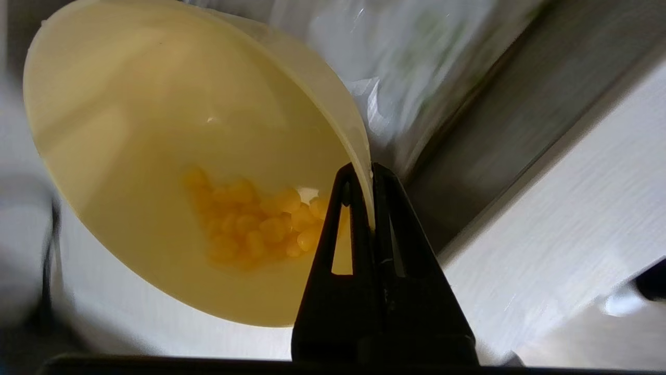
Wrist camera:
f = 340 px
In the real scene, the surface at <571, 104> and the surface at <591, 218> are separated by 7.8in, point to point.
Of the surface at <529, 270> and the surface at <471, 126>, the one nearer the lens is the surface at <529, 270>.
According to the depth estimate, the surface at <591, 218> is 8.3in from the camera.
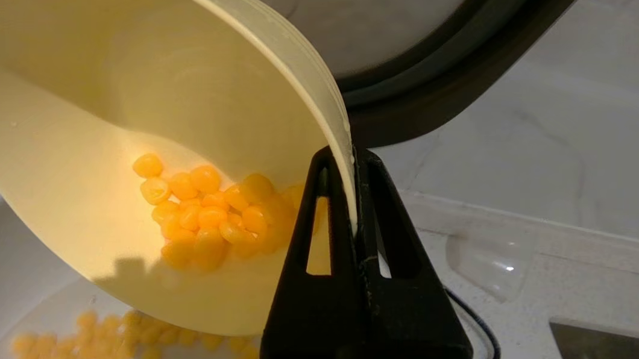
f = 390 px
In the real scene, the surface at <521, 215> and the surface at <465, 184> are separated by 3.1in, point to point.
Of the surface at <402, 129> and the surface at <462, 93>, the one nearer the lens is the surface at <462, 93>.
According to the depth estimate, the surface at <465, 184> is 17.2in from the camera.
